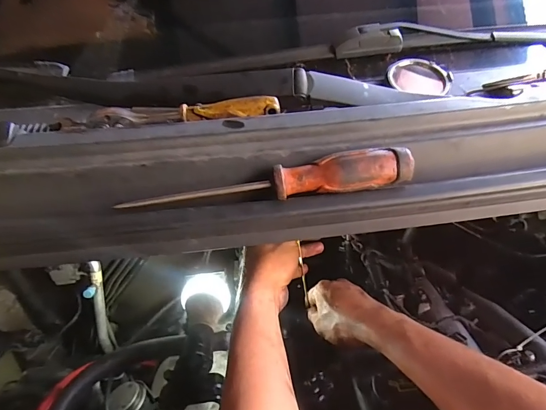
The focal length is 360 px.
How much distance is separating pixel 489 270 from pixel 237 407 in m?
0.622

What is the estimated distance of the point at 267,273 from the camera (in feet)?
1.197

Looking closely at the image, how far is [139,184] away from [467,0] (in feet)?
4.894

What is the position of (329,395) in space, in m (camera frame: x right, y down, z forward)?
(0.068, 0.226, 0.426)

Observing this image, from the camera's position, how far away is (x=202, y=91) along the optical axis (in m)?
0.356

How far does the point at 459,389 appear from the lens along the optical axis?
28.8 centimetres

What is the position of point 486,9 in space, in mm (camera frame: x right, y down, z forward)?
(734, -672, 1237)

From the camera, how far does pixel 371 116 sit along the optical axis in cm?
30.5

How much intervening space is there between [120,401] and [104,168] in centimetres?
42.9

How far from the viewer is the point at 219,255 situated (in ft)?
2.321

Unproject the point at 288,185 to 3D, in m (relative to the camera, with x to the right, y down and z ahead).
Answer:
(0.012, -0.015, 0.272)

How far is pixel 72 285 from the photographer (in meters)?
0.657

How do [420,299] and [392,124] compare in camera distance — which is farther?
[420,299]

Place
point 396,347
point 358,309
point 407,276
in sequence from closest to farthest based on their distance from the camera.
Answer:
point 396,347
point 358,309
point 407,276

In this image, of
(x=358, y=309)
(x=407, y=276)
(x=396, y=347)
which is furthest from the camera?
(x=407, y=276)

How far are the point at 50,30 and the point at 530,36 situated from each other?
1.777 metres

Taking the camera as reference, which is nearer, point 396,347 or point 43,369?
point 396,347

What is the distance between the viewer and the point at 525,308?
60.9 centimetres

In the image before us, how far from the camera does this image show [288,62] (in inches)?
17.10

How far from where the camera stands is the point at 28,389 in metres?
0.539

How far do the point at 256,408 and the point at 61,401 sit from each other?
0.269 m

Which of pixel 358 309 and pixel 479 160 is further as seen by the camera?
pixel 358 309

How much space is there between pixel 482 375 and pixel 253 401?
18.1cm
